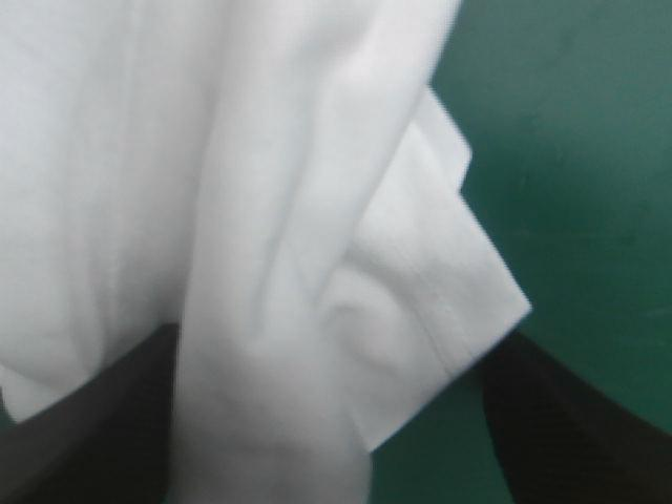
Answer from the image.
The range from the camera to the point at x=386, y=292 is 11 centimeters.
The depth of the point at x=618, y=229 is 11 centimeters.
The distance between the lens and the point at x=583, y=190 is 10 centimeters.
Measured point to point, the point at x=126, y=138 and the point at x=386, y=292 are 6 centimeters apart.
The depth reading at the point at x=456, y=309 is 11 centimeters.
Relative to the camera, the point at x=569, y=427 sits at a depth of 8 centimeters.
